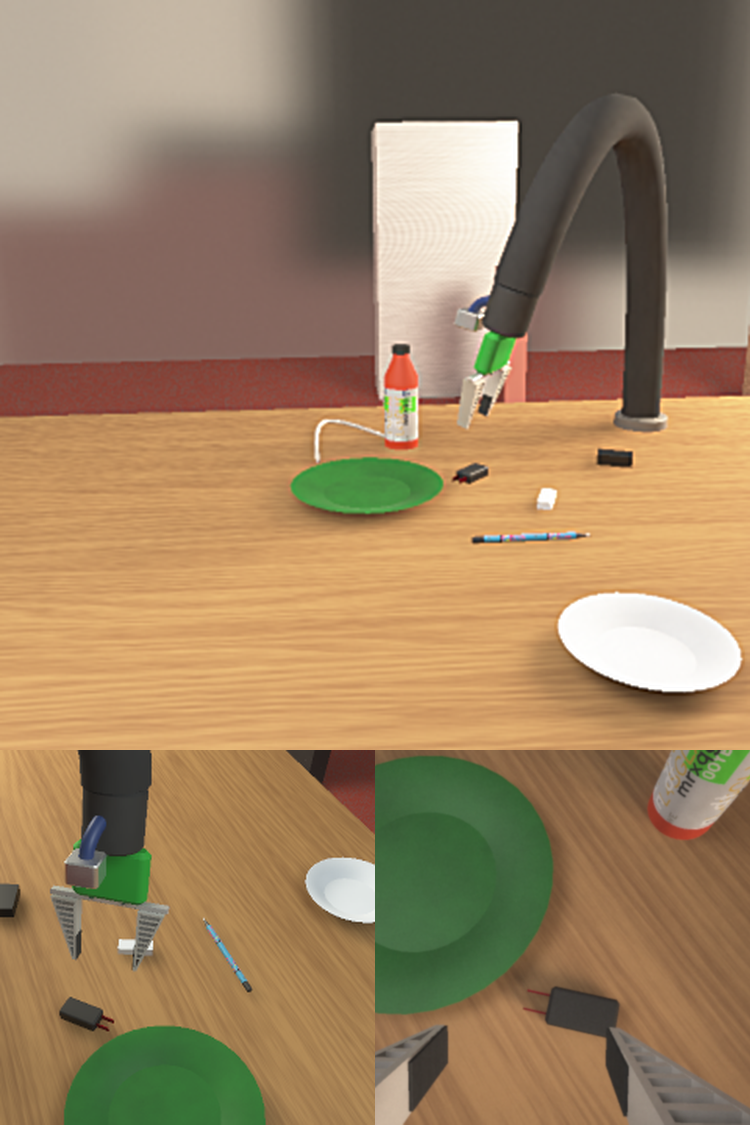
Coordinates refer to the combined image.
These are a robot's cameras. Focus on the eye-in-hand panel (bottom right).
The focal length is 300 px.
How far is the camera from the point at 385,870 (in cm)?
23.2

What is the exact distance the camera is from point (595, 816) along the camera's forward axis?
0.254 meters

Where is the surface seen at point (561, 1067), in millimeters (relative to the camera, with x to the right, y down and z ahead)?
(0, 90, 206)

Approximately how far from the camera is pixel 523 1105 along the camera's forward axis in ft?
0.655

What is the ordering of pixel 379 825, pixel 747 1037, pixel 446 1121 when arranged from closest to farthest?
pixel 446 1121 → pixel 747 1037 → pixel 379 825

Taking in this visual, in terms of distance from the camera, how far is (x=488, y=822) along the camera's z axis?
241 millimetres

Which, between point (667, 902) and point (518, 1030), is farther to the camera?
point (667, 902)

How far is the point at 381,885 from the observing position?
22.9 cm

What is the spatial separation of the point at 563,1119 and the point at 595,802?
246mm

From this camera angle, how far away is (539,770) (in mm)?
264

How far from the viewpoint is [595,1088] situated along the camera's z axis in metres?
0.204

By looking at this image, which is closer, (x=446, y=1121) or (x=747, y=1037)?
(x=446, y=1121)

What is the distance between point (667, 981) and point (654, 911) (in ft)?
0.176

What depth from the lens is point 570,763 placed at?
267 mm

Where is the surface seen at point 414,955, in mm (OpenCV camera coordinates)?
(-110, 13, 216)

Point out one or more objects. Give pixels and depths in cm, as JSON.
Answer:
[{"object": "plate", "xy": [418, 884], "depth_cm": 23.0}, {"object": "plug", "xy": [579, 1011], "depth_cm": 20.0}]

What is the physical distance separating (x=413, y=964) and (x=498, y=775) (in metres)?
0.164

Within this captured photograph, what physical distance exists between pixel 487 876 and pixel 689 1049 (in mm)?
195
